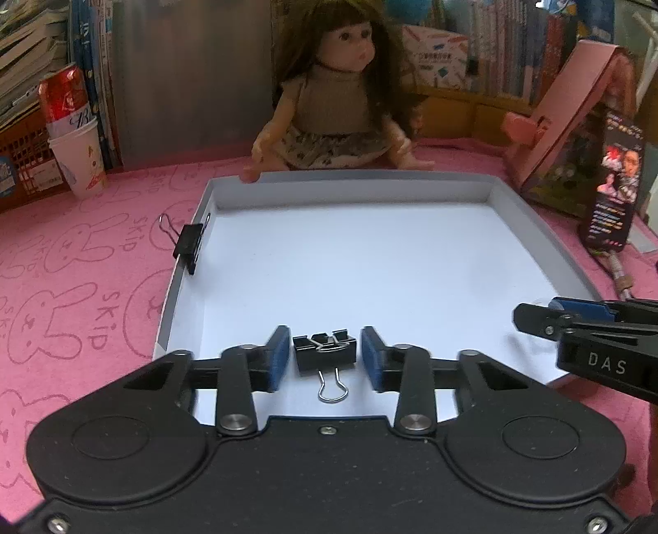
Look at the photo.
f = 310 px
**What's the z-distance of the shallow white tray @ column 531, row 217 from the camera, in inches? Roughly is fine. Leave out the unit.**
10

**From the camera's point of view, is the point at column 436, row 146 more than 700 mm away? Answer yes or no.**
no

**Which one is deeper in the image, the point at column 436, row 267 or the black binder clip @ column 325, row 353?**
point at column 436, row 267

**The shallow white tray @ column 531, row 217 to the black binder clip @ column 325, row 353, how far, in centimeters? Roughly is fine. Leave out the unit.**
24

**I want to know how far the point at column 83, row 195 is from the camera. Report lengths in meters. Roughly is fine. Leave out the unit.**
0.31

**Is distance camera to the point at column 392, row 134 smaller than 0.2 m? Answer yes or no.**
no

